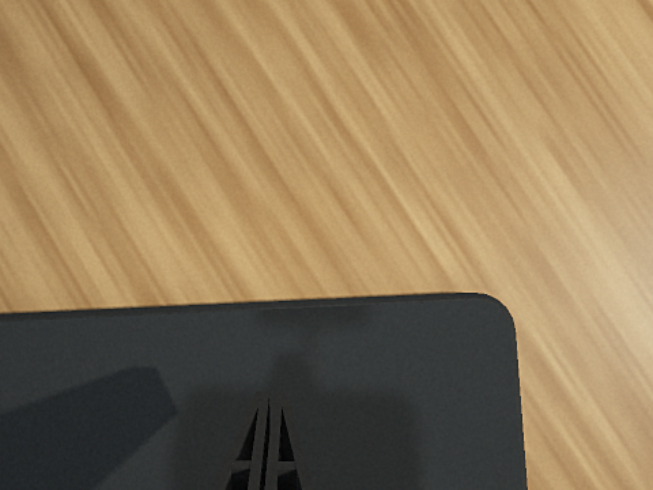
Estimate the true distance between the spot at pixel x=192, y=223 and the phone @ x=197, y=383.

0.04 m

What is the distance between the spot at pixel x=353, y=481 and the spot at pixel x=135, y=204, measured point to point?

0.10 m

How far away from the viewer does the spot at pixel x=112, y=192 sit?

0.16 m

Distance of the phone @ x=197, y=383 from the lens?

0.15 m

How far from the camera would you say the spot at pixel x=524, y=138 is?

0.16 m

Say the depth of the spot at pixel x=353, y=481.

0.15 m

